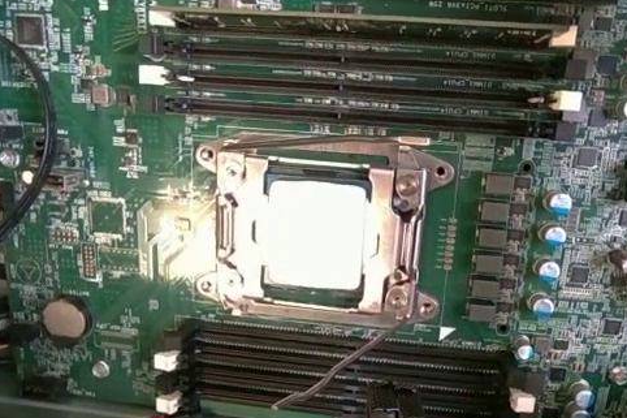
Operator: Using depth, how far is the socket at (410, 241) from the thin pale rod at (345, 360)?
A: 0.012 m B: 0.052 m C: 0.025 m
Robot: B
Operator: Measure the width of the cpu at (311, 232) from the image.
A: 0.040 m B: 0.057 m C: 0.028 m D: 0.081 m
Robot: A
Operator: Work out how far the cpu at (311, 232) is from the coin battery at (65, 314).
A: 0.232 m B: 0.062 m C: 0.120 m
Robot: C
